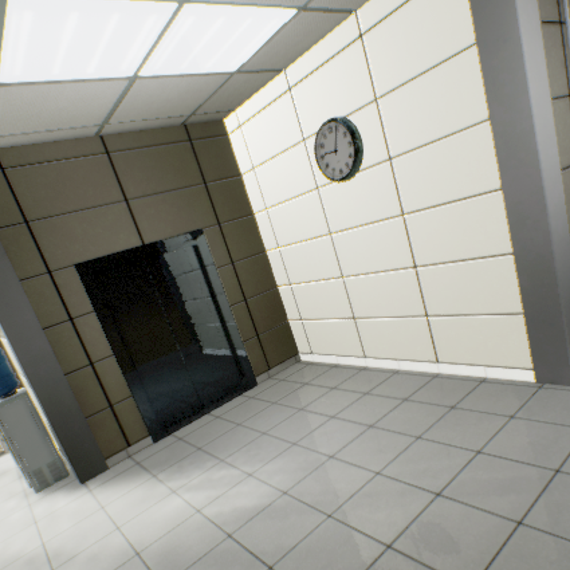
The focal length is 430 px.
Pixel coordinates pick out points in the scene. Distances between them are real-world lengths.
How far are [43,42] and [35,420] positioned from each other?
348 centimetres

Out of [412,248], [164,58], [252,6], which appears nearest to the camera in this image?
[252,6]

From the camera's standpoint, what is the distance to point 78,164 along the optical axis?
15.3 feet

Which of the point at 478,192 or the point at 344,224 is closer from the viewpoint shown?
the point at 478,192

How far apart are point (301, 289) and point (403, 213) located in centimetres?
190

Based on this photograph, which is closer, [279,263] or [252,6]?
[252,6]

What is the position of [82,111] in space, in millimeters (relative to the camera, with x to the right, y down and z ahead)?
(-1768, -1477, 4072)

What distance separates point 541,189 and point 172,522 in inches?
143

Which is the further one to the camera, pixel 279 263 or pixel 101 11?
pixel 279 263

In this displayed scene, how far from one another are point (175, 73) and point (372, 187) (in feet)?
6.46

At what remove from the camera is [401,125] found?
382cm

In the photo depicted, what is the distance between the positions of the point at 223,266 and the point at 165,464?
248 centimetres

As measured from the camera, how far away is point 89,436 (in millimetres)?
4364

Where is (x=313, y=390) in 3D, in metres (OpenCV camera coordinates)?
(0.33, 1.24, 4.81)

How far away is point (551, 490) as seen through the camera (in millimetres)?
2257

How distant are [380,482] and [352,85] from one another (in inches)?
133

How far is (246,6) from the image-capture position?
10.6 ft

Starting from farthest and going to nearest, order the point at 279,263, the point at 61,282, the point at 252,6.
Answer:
the point at 279,263 > the point at 61,282 > the point at 252,6

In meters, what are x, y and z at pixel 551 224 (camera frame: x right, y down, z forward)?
(1.91, -0.41, 3.09)

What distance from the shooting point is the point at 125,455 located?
456 centimetres

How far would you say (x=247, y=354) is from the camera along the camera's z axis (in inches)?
220

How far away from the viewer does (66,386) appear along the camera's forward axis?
4.30m

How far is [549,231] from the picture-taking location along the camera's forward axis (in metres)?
3.10
